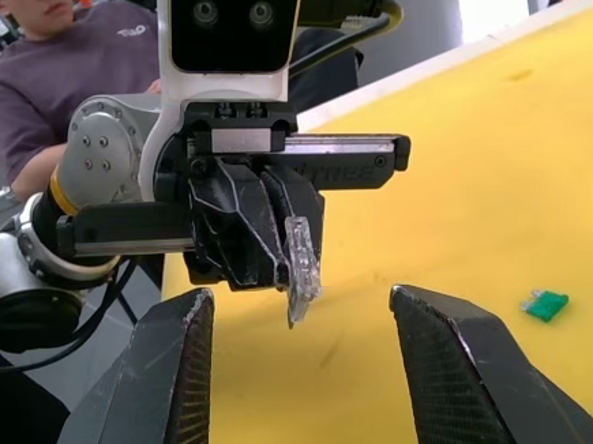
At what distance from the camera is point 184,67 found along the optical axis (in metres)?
0.18

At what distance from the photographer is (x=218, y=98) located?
0.19 m

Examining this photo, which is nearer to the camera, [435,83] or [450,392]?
[450,392]

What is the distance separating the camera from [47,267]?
1.057 ft

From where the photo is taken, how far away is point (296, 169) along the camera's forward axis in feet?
0.60

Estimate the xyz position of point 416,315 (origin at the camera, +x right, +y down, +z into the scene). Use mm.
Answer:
(20, 16, 92)

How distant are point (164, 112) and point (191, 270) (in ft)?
0.19

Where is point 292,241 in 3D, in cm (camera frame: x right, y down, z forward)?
(-0.1, 0.4, 11.6)

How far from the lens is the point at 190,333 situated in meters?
0.08

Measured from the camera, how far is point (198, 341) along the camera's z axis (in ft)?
0.27

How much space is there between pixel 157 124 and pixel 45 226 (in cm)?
16.4

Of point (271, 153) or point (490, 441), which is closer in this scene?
point (490, 441)

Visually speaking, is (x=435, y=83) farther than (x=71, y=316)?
Yes

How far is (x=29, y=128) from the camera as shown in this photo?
982 mm

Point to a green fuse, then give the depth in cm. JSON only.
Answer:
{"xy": [545, 303], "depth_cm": 28.4}

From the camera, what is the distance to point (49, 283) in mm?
331

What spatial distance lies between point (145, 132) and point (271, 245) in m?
0.17
